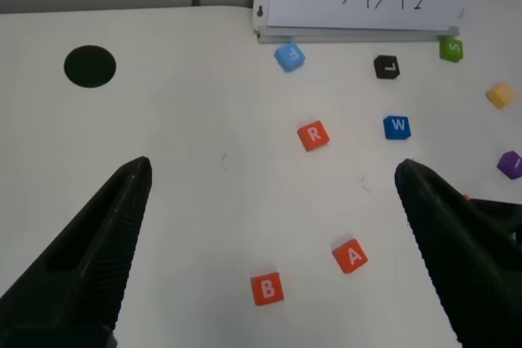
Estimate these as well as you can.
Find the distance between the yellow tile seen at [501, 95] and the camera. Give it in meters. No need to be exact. Around 0.50 m.
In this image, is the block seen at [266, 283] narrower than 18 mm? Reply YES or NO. NO.
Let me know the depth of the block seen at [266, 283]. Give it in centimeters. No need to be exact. Around 35 cm.
